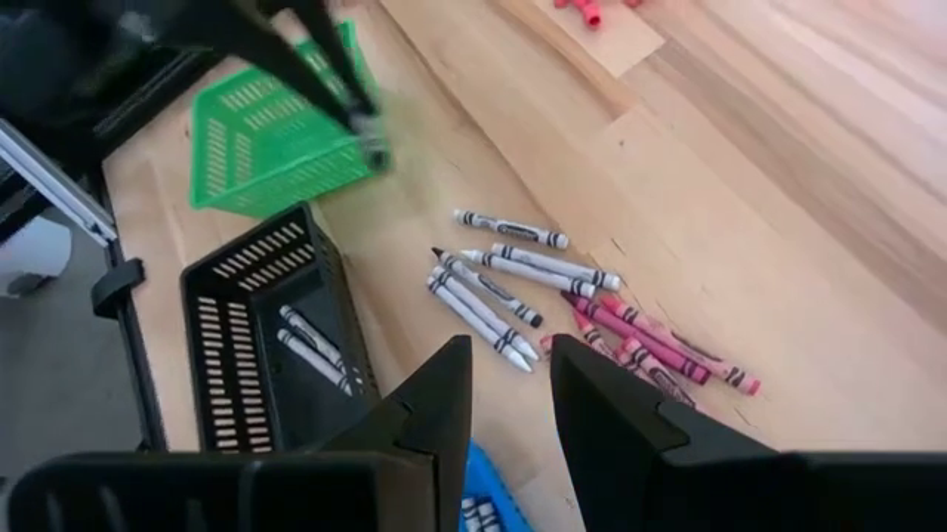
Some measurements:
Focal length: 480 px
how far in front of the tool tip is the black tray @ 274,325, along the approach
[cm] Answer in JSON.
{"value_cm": 22.6}
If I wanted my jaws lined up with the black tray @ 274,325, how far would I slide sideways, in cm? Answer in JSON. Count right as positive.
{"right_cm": -15.8}
